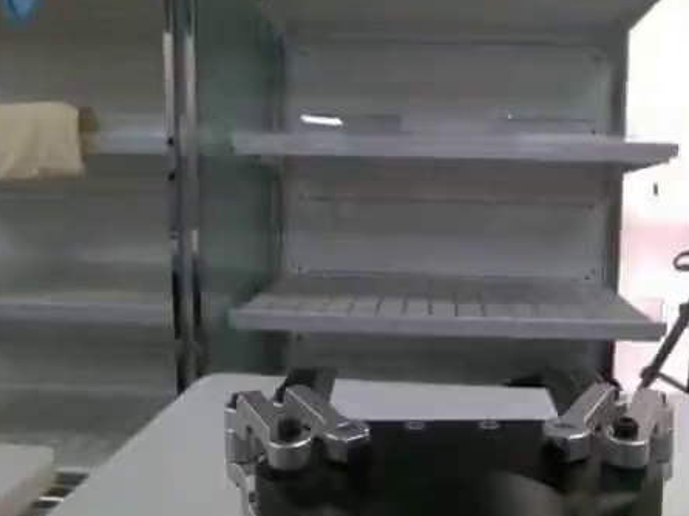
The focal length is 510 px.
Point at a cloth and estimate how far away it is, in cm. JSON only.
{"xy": [33, 129], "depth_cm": 101.9}
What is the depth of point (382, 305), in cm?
112.8
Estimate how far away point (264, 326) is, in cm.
105.8
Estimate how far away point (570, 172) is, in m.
1.364
